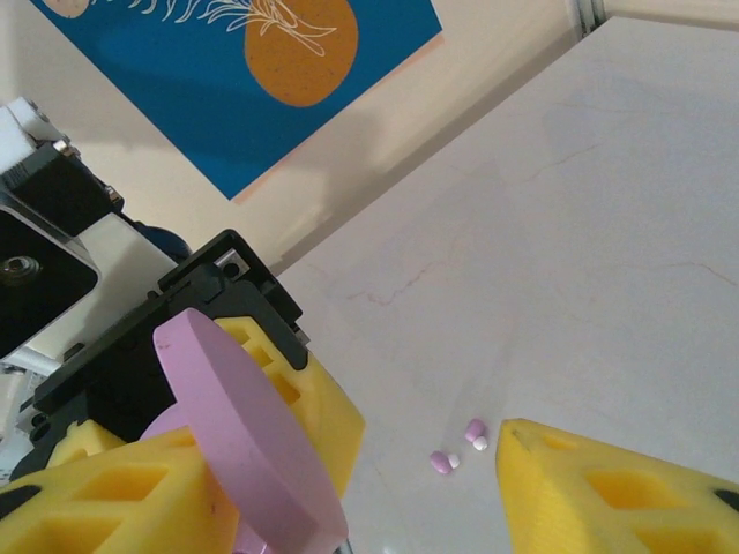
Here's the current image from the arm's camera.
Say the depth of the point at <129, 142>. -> 0.600 metres
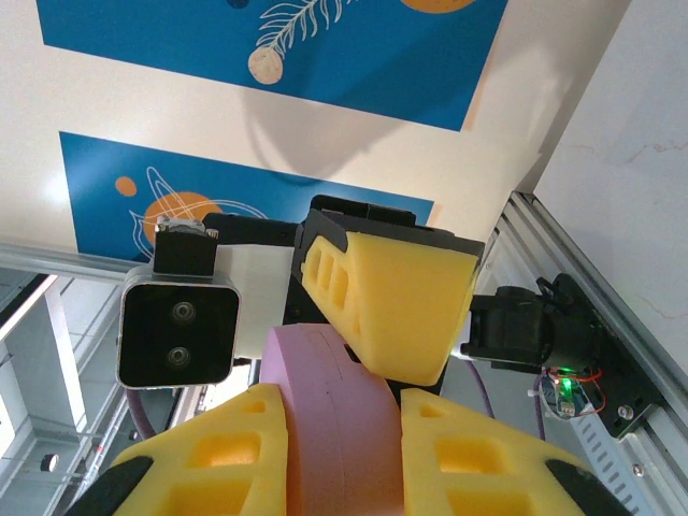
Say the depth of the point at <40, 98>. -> 0.622 metres
